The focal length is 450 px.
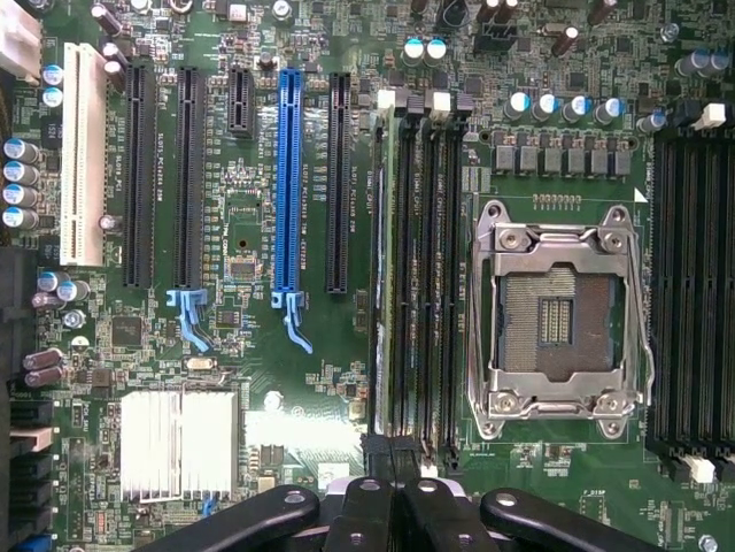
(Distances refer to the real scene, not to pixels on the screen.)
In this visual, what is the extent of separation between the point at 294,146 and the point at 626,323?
6.38 inches

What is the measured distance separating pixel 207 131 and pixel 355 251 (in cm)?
8.1

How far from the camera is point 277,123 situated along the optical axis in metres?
0.193

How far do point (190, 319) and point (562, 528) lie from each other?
14.9 cm

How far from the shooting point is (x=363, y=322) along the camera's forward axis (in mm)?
196

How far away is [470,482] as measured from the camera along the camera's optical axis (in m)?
0.199

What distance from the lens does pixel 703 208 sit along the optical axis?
0.655 feet

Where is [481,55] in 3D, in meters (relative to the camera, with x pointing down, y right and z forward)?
(-0.099, 0.051, 0.198)

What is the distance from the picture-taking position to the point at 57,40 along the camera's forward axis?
0.617 feet

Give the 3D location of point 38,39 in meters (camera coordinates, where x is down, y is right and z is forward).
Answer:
(-0.100, -0.135, 0.184)

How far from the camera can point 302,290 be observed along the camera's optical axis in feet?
0.637

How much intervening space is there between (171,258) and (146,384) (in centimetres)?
5.5

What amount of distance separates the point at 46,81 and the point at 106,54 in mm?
27

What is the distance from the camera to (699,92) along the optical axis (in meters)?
0.204

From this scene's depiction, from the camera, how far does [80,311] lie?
18.9cm

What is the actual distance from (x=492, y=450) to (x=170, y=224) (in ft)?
0.557

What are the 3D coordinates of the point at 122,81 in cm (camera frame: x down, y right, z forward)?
(-8.2, -10.0, 18.4)

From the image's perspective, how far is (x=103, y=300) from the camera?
19.0 centimetres
